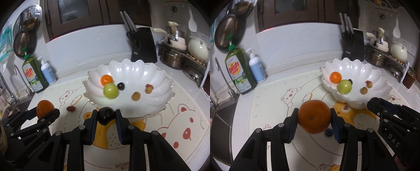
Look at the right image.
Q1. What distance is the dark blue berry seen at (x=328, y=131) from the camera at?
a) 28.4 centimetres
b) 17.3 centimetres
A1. b)

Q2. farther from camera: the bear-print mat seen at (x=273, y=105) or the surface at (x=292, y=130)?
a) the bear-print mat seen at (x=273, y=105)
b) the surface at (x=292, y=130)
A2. a)

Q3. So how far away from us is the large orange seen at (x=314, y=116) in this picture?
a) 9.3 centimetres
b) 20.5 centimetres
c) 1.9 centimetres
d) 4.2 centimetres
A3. a)

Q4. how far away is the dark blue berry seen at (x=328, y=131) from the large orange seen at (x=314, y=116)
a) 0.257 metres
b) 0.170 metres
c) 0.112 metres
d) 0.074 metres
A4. c)

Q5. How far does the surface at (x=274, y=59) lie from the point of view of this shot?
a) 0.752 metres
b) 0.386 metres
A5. b)

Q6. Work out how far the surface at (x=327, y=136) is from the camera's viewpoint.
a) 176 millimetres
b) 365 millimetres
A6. a)

